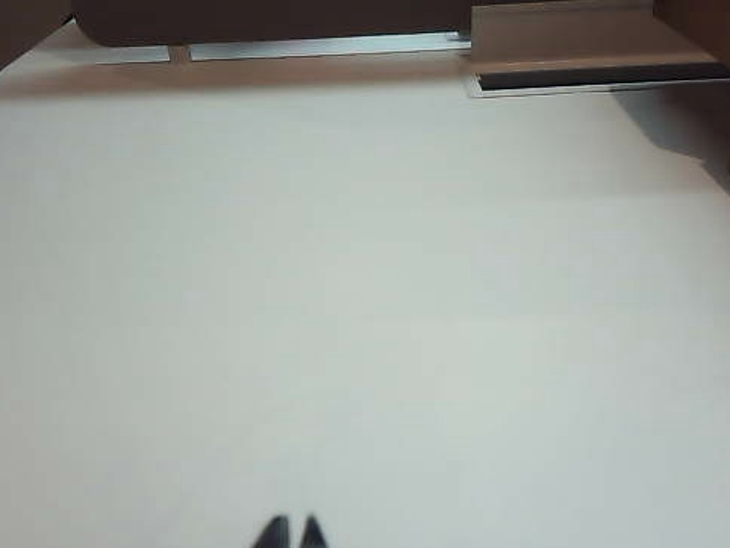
Comparing how far the surface at (349,205) and the surface at (459,32) are from the camera, the farther is the surface at (459,32).
The surface at (37,276) is more remote from the camera than the surface at (126,498) by 0.14 m.
From the viewpoint, the surface at (121,135) is farther than the surface at (642,196) by approximately 0.14 m.
The 3D distance between the surface at (126,498) and the surface at (37,276) comes to 0.19 m.
Measured in 3D, the distance from the surface at (370,391) to the surface at (459,32) is 0.53 m.
The surface at (370,391) sits 0.32 m from the camera.
